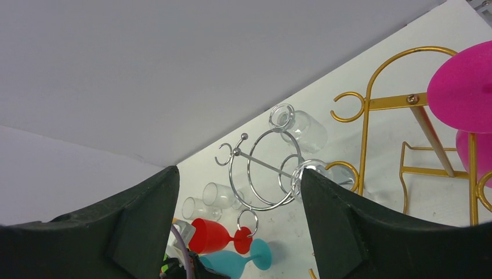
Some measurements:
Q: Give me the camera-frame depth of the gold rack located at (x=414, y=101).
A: The depth is 21.6cm.
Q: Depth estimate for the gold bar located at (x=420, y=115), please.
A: It's 23.8cm away.
